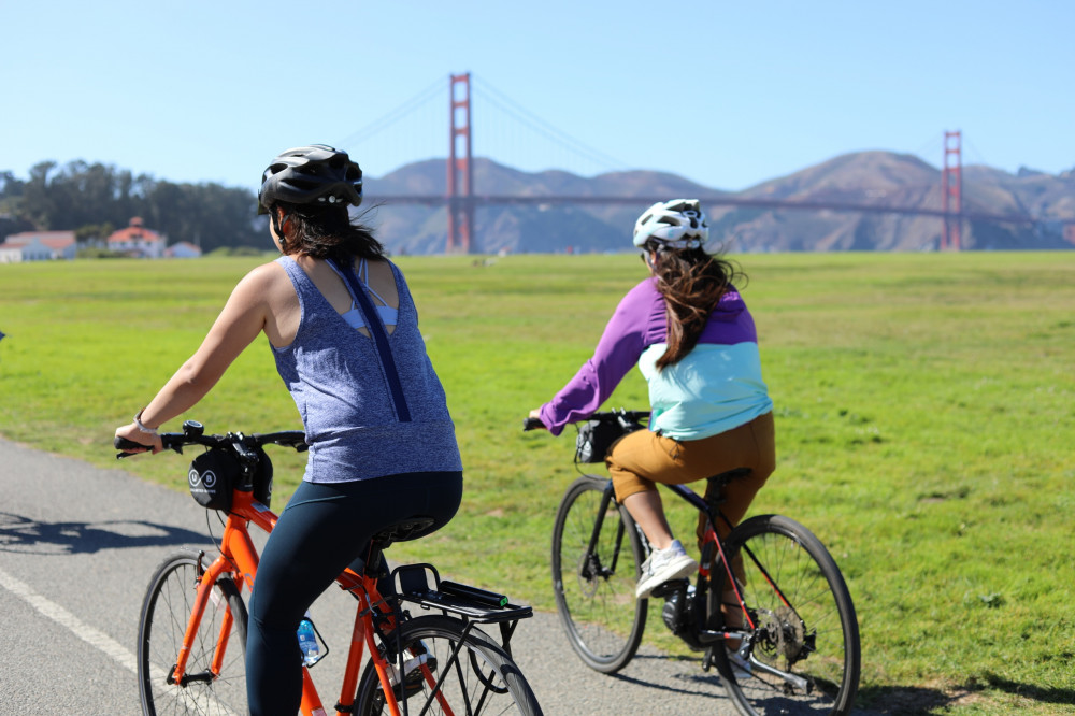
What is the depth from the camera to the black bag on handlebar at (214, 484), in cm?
254.1
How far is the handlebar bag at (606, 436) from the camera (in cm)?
367.0
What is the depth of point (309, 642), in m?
2.459
